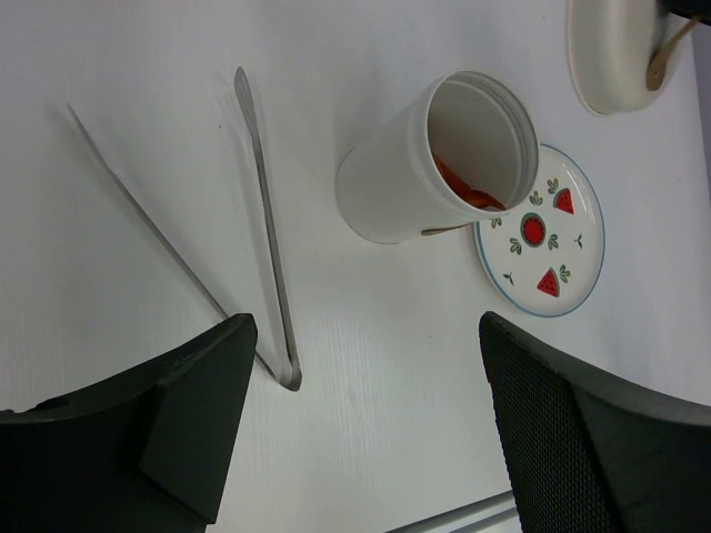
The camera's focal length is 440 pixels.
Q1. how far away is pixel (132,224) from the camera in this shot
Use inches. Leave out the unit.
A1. 13.2

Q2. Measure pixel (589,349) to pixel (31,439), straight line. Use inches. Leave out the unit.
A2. 23.6

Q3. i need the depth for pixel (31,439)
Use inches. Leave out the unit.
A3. 2.1

